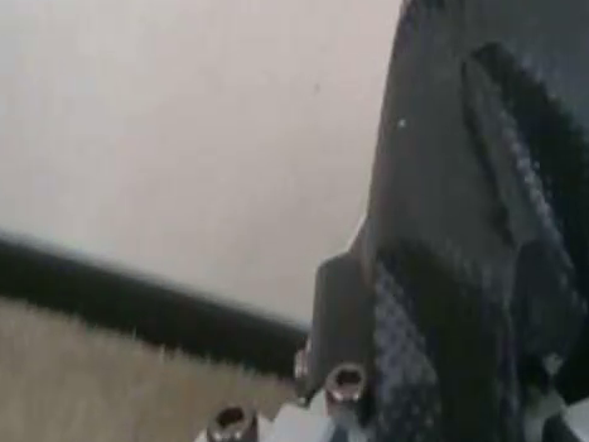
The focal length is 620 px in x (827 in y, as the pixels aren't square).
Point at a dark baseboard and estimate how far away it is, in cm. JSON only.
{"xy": [6, 267], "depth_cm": 52.3}
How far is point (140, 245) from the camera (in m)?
0.52
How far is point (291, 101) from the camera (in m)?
0.45
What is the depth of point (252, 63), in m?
0.43
